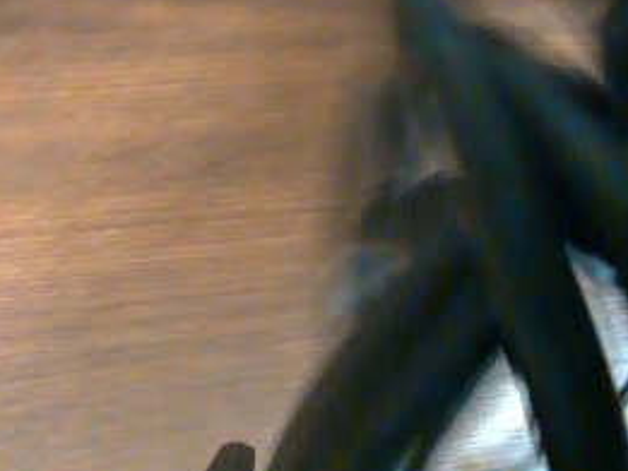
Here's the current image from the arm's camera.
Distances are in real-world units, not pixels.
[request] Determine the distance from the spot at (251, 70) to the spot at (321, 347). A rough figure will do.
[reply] Somewhere around 10 centimetres.
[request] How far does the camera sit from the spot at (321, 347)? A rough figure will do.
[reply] The depth is 27 centimetres.
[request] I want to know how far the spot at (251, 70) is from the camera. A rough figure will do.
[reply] It's 26 centimetres away.
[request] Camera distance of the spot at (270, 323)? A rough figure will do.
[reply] That's 26 centimetres.
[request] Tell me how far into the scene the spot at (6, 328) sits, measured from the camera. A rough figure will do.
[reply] Depth: 24 centimetres.
